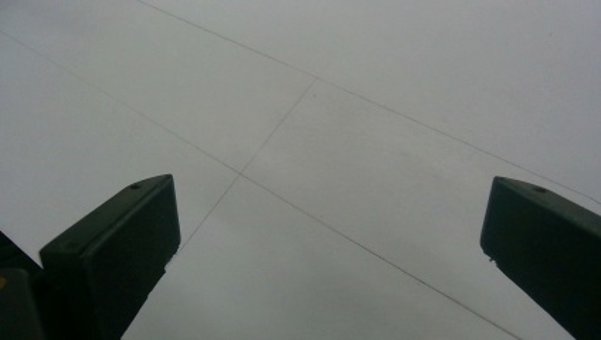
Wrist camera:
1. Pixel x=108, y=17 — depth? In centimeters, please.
28 cm
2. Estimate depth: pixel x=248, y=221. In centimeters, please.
18 cm
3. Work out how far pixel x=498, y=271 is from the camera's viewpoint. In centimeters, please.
16 cm
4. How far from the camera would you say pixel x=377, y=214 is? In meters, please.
0.18 m
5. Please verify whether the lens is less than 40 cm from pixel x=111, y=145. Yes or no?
yes
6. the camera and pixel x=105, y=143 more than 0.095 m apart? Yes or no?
yes
